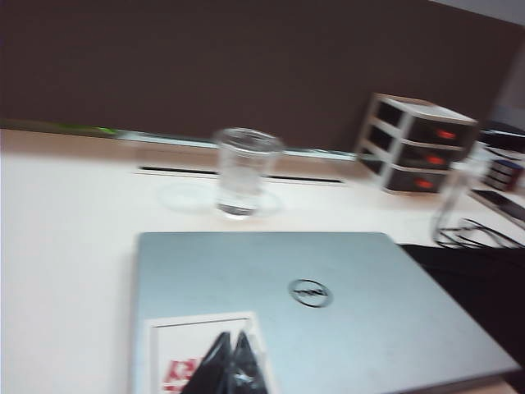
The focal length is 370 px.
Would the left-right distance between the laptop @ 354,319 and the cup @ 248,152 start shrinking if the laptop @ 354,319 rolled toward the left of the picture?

yes

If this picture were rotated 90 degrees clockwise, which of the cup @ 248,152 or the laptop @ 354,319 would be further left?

the laptop

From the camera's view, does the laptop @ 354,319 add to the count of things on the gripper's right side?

yes

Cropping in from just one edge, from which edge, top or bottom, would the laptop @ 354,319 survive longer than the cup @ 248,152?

top

